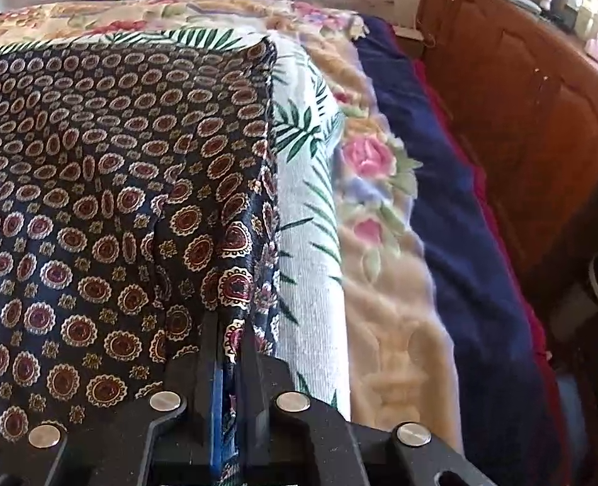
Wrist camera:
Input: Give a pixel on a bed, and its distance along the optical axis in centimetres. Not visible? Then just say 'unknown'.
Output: <381, 239>, 63.6 cm
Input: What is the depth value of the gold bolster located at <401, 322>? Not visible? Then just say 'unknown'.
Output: unknown
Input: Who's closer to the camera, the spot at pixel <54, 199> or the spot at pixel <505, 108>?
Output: The spot at pixel <54, 199>
